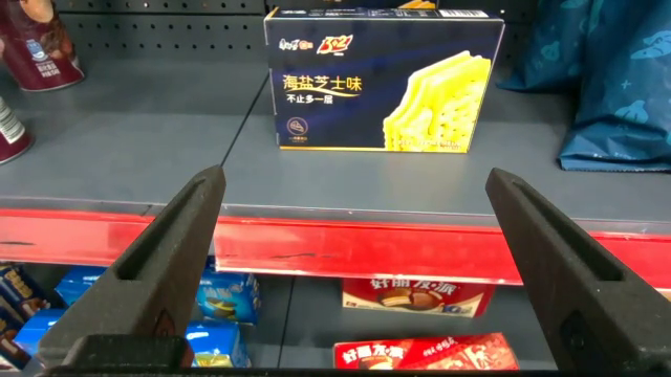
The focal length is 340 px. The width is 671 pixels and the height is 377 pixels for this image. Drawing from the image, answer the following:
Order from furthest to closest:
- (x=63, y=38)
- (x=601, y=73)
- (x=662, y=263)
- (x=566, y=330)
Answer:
(x=63, y=38)
(x=601, y=73)
(x=662, y=263)
(x=566, y=330)

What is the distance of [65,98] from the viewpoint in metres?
0.38

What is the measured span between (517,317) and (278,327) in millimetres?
397

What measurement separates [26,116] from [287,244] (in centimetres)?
32.1

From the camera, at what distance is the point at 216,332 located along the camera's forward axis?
1.462 ft

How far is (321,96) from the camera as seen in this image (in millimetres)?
257

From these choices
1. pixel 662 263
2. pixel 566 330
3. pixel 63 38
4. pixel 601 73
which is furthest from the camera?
pixel 63 38

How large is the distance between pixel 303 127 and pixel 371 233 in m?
0.10

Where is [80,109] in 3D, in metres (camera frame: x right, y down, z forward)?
(-0.266, -0.082, 0.355)

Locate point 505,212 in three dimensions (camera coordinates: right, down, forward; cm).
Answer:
(5.6, 0.8, 11.2)

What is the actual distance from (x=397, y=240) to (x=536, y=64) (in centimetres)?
25.6

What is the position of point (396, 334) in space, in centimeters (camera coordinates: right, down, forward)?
(10.1, 23.8, 55.2)

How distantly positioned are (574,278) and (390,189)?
172 mm

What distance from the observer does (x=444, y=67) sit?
238 millimetres

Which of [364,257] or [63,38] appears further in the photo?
[63,38]

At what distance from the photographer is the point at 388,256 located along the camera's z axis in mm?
235

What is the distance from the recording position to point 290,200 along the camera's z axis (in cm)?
24.1

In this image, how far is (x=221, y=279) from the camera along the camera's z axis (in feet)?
1.59

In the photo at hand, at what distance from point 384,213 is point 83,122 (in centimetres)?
31.2

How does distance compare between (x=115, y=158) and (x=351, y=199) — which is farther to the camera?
(x=115, y=158)

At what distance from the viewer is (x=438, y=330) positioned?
1.825 feet

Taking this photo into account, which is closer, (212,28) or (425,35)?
(425,35)

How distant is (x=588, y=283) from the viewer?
7.4cm
